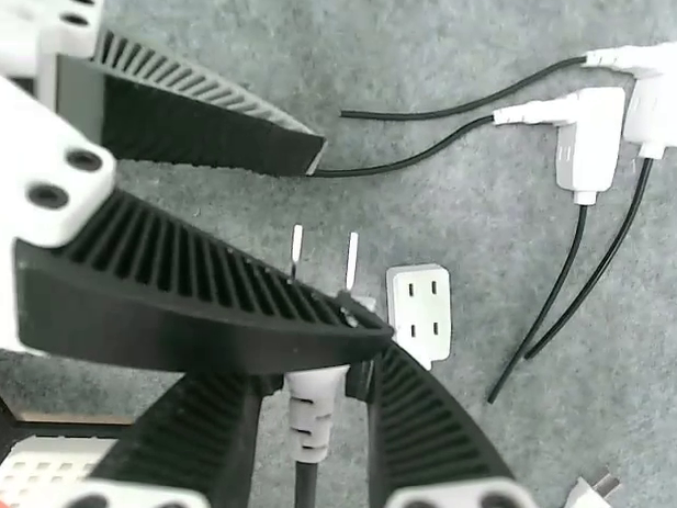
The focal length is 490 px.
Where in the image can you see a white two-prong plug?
(313, 416)

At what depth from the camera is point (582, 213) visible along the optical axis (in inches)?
10.37

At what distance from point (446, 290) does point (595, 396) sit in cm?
13.7

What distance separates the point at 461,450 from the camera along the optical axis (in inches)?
3.36

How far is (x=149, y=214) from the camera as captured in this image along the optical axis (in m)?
0.090

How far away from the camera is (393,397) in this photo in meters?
0.100

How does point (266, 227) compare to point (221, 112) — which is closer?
point (221, 112)

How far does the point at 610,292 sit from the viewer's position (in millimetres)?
296

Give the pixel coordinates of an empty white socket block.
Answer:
(418, 313)

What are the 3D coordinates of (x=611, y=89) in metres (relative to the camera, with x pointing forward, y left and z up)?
(0.238, -0.131, 0.079)

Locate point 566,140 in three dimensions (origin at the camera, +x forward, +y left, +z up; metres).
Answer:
(0.256, -0.118, 0.058)

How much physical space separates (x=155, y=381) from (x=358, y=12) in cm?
21.3

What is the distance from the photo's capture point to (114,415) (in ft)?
0.859

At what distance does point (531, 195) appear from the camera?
0.274m

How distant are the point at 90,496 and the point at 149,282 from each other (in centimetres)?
3.2

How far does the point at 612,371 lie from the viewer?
30.7 centimetres

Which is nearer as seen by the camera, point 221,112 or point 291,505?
point 221,112

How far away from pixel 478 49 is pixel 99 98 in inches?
7.89

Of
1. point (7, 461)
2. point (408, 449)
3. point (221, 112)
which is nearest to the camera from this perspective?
point (408, 449)
